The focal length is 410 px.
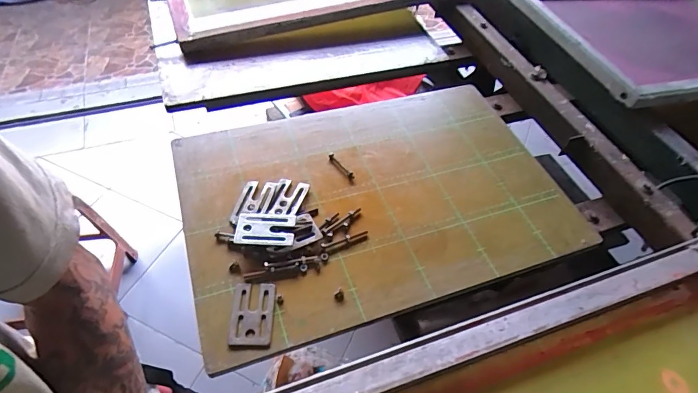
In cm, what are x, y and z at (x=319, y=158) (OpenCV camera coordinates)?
(-5.0, -6.5, 69.2)

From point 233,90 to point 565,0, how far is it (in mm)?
790

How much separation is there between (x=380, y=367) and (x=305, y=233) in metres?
0.211

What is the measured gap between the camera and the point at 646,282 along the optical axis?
518mm

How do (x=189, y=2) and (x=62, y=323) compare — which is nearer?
(x=62, y=323)

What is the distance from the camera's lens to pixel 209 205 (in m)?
0.615

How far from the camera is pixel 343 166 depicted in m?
0.692

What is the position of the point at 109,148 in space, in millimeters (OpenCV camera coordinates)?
(-995, -199, 1701)

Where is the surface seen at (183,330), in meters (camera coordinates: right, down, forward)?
(-0.557, 0.451, 1.381)

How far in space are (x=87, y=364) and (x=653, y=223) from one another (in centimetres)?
75.8

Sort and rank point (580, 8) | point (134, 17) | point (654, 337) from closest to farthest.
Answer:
1. point (654, 337)
2. point (580, 8)
3. point (134, 17)

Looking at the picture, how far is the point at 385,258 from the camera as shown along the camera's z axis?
58.7cm

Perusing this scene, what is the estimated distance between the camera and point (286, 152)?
0.697 meters

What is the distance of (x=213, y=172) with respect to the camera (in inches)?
25.64

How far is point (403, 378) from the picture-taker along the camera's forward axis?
1.483 ft

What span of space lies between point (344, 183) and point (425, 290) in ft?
0.712

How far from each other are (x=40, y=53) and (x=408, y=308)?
242.1 centimetres

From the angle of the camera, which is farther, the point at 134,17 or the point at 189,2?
the point at 134,17

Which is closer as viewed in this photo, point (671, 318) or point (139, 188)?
point (671, 318)

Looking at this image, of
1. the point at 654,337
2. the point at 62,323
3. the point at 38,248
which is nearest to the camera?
the point at 38,248

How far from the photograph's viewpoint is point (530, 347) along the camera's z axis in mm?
498

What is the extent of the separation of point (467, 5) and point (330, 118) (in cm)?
48.0

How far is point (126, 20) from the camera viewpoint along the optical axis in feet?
7.828
